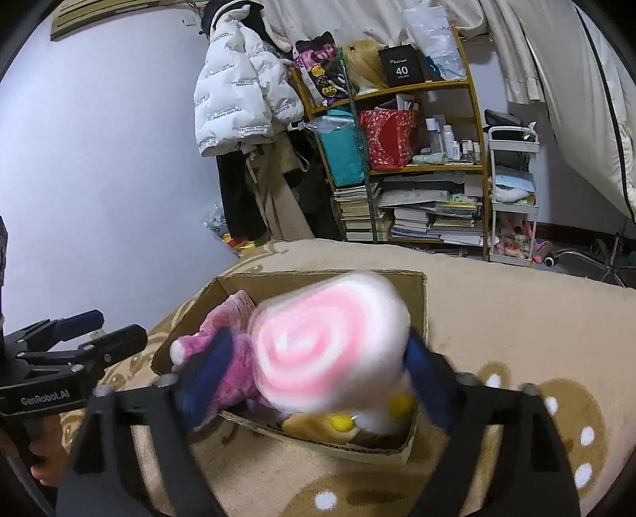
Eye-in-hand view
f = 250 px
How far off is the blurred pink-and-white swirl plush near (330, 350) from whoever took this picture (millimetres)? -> ~106 millimetres.
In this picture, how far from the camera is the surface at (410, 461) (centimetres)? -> ~15.2 centimetres.
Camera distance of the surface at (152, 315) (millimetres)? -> ~1053 millimetres.
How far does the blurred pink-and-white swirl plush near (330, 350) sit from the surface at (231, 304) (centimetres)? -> ~18.0 centimetres.
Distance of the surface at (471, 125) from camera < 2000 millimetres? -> Yes.
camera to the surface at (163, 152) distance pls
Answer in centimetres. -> ~97.3 centimetres.
